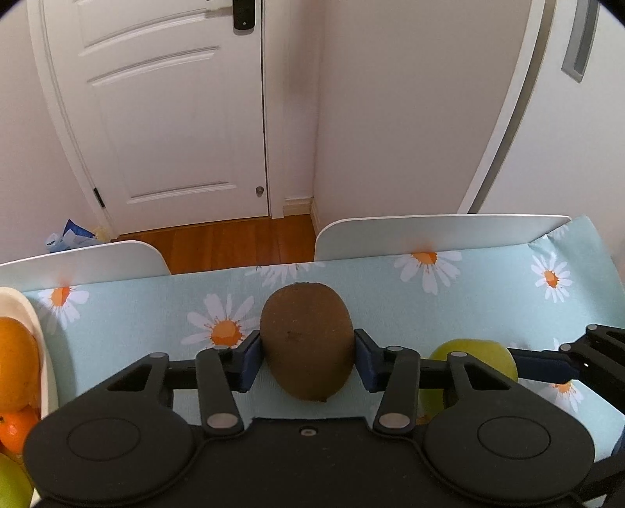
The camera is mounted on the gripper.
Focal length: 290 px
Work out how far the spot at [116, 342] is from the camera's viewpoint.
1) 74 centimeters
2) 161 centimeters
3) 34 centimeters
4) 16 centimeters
4)
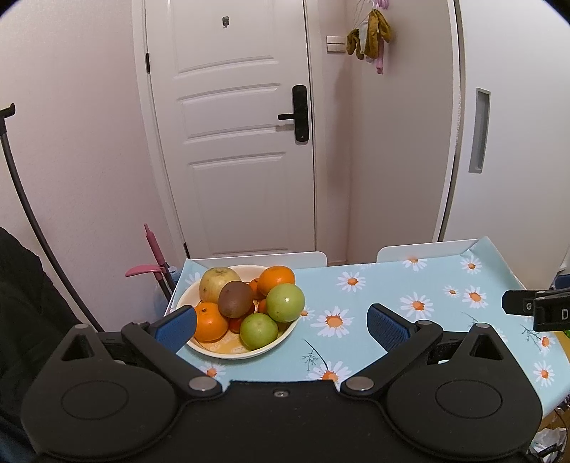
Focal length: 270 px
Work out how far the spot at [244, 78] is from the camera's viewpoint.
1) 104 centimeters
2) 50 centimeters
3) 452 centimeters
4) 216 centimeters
1)
